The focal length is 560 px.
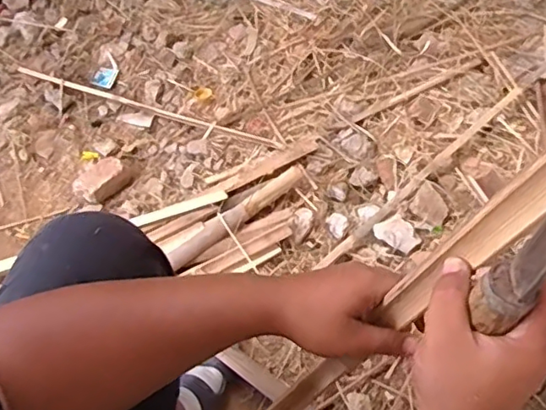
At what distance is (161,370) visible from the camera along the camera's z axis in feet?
1.432

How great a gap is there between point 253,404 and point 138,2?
3.443 ft

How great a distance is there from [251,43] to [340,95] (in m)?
0.276

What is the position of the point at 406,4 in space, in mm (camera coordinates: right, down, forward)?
(332, -497, 1376)

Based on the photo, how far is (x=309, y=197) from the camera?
3.609 feet

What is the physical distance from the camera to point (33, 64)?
1.362 metres

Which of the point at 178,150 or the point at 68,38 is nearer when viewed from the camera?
the point at 178,150

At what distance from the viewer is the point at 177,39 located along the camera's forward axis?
1.367 metres

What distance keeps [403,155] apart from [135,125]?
59.1 centimetres

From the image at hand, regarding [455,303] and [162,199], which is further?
[162,199]

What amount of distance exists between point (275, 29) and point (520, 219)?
1.108 metres

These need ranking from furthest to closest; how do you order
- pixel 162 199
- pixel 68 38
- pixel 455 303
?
1. pixel 68 38
2. pixel 162 199
3. pixel 455 303

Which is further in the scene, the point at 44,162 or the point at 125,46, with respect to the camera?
the point at 125,46

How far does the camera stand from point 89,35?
139.5 centimetres

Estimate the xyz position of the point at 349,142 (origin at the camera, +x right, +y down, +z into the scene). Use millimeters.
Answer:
(157, -129, 1155)

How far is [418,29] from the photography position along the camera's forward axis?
4.367 ft

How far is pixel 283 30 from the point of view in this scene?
134.7 centimetres

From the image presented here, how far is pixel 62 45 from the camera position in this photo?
138.7 cm

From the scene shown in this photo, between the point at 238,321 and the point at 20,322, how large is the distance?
0.529 ft

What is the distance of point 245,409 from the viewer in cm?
90.9

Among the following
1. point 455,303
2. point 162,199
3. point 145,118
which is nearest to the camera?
point 455,303

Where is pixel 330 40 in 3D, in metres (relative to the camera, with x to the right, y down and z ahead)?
(0.137, -0.391, 1.314)

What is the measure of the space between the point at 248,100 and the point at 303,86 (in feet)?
0.428
